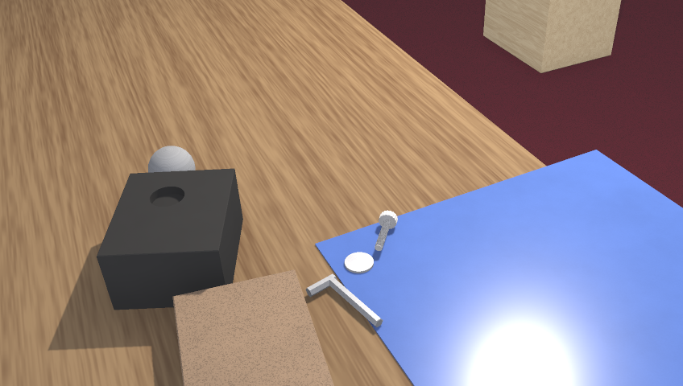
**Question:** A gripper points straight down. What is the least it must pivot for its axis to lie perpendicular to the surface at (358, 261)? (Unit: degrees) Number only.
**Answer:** 0

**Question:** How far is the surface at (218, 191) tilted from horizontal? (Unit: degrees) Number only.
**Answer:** 0

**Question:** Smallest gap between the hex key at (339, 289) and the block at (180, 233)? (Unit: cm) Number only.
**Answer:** 5

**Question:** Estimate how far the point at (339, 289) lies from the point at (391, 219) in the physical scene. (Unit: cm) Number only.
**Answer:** 8

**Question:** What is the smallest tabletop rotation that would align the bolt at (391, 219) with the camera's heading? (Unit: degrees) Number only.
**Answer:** 17

